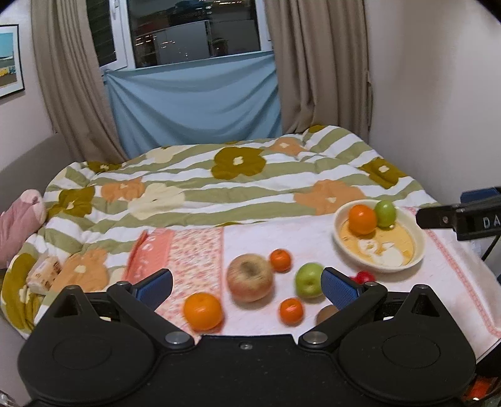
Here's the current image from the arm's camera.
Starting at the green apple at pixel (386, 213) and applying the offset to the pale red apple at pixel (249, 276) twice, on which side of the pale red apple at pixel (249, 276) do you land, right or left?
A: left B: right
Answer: A
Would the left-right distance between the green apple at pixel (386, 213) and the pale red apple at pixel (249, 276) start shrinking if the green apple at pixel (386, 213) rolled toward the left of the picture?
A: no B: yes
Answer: B
